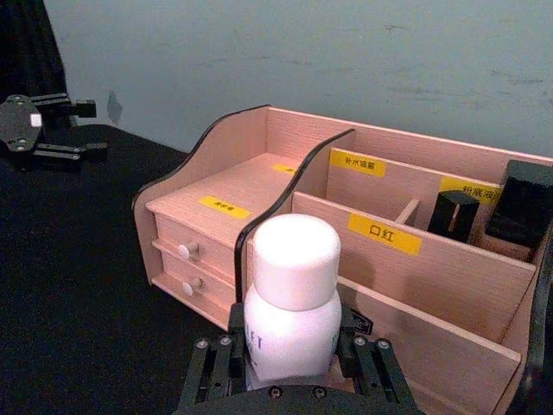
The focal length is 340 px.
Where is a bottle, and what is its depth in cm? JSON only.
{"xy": [292, 309], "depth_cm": 12.4}
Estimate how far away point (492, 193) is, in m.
0.23
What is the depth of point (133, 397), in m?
0.22
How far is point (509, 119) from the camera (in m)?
0.32
